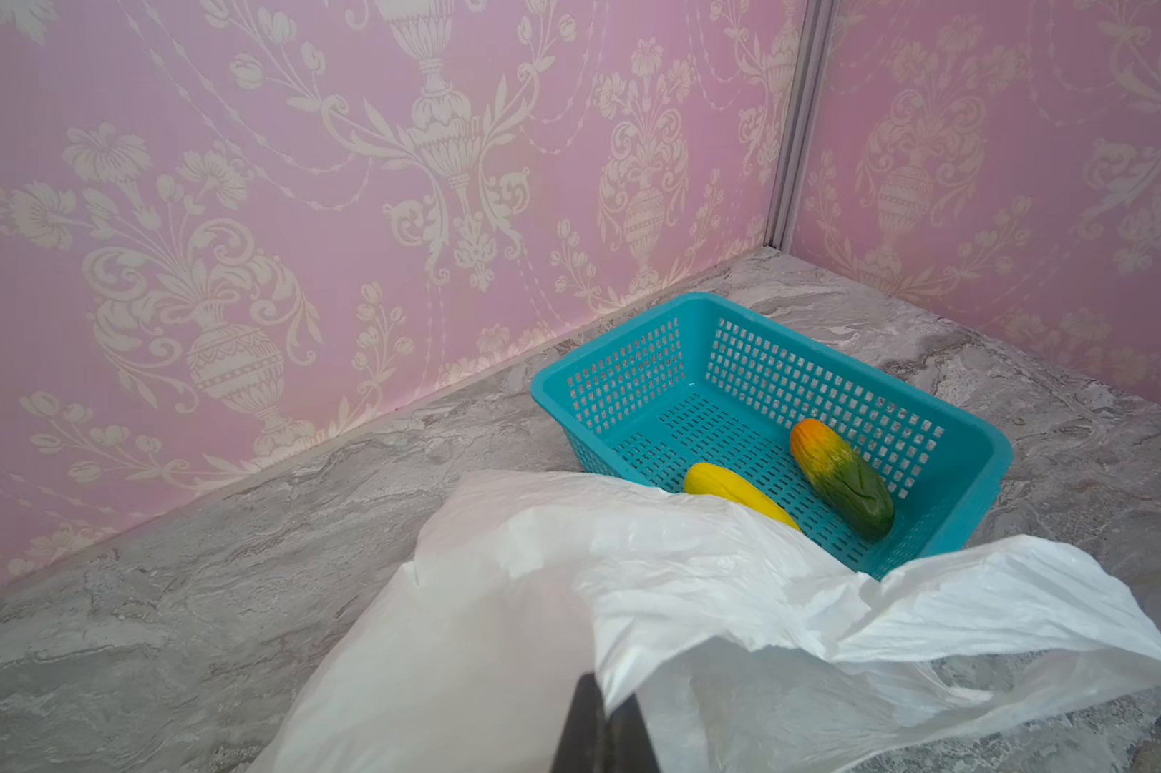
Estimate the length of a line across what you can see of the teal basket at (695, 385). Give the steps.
True size ≈ 37.3 cm
Opposite edges: (571, 353), (988, 508)
Size in pixels = √((988 − 571)² + (508 − 353)²) = 445 px
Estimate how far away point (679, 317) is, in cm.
57.5
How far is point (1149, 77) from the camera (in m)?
0.515
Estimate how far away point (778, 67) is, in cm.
75.0
